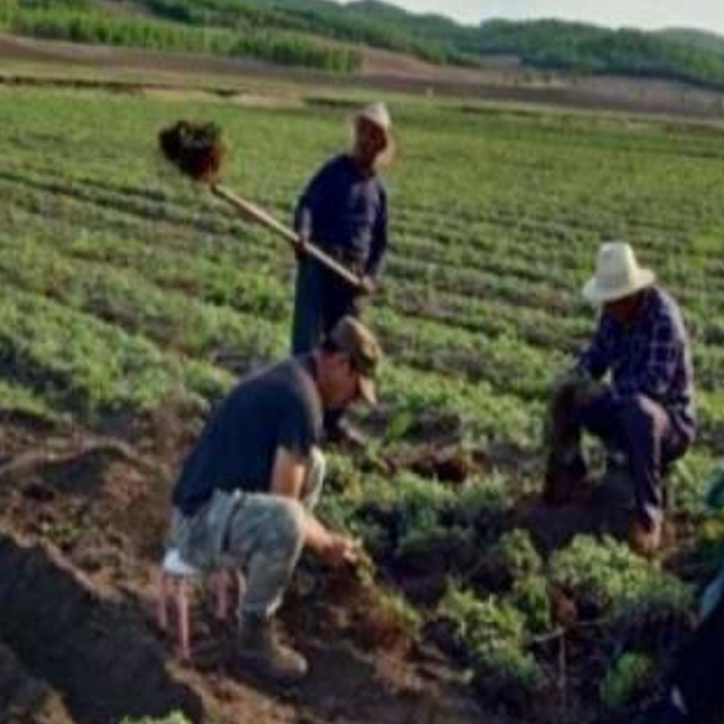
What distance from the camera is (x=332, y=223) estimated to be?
28.0ft

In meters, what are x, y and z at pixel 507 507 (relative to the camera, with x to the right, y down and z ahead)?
(0.78, 0.78, 7.46)

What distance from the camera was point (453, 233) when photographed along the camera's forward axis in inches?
811

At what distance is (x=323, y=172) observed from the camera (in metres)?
8.50

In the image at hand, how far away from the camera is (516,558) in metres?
6.63

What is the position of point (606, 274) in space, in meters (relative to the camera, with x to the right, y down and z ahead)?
(1.23, -0.43, 6.82)

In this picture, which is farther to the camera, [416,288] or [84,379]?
[416,288]

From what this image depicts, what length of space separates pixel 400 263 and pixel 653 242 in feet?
17.5

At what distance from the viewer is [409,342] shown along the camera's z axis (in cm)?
1244

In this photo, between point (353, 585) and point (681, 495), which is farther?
point (681, 495)

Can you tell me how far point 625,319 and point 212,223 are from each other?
13.2m

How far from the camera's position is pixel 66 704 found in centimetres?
555

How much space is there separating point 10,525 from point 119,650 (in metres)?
1.63

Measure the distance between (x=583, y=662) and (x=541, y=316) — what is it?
820 cm

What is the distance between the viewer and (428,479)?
26.9 ft

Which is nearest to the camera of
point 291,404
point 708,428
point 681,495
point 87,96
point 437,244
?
point 291,404

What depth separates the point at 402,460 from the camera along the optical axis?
28.1 feet

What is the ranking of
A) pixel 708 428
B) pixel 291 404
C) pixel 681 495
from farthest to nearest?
1. pixel 708 428
2. pixel 681 495
3. pixel 291 404

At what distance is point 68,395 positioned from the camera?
1006 cm

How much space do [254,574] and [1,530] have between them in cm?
182

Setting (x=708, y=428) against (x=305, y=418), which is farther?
(x=708, y=428)

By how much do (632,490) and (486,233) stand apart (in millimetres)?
13708

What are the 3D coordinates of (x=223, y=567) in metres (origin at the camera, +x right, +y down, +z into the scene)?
(-0.57, 0.85, 5.81)
